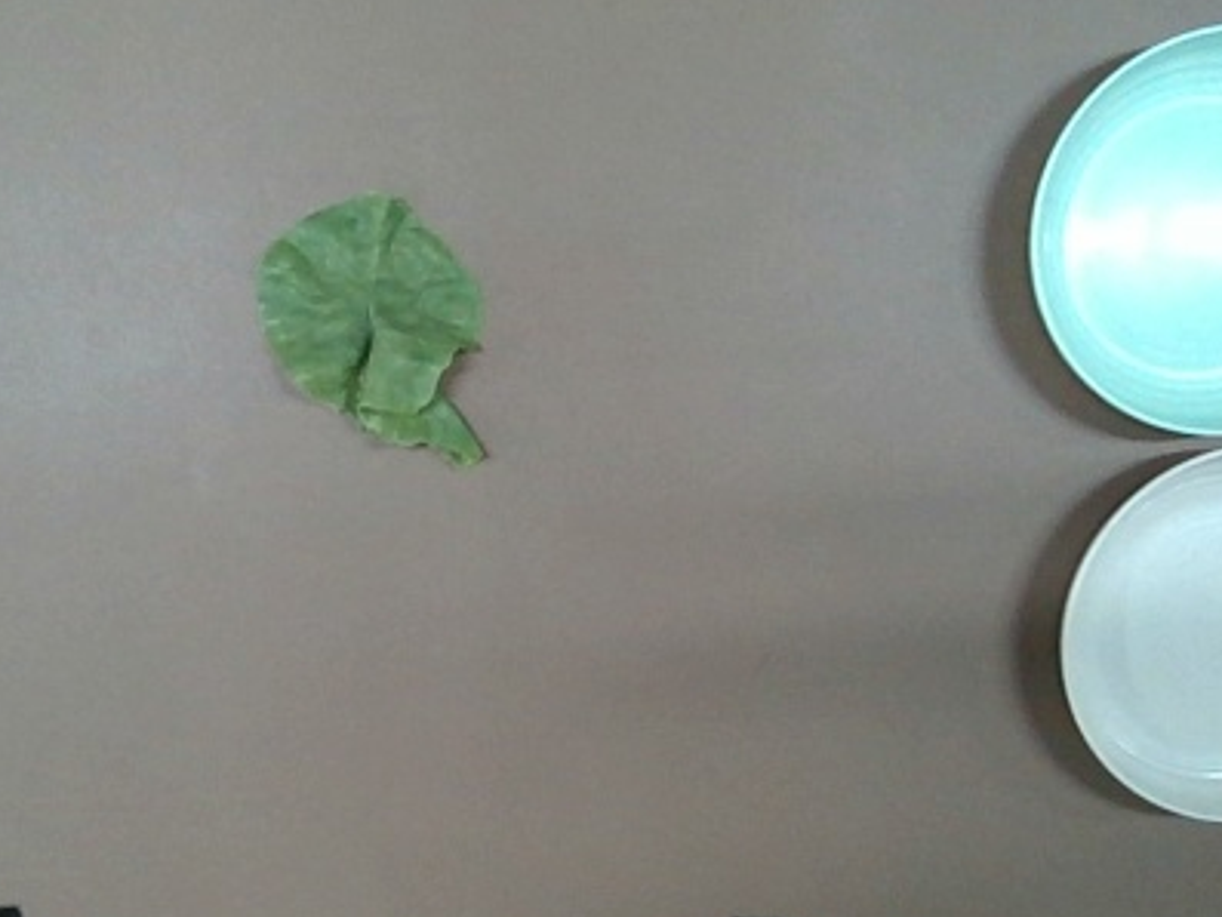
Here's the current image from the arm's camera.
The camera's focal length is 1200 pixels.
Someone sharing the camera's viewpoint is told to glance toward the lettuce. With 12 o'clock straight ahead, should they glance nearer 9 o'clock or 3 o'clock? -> 9 o'clock
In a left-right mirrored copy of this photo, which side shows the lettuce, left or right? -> right
